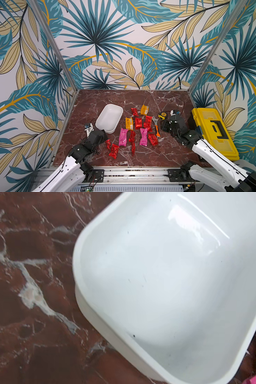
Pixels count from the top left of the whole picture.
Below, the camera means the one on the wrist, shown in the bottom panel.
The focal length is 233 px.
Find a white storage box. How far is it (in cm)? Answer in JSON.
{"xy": [180, 263], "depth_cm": 28.6}
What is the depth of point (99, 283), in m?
0.250
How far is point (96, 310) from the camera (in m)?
0.172
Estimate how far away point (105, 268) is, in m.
0.257
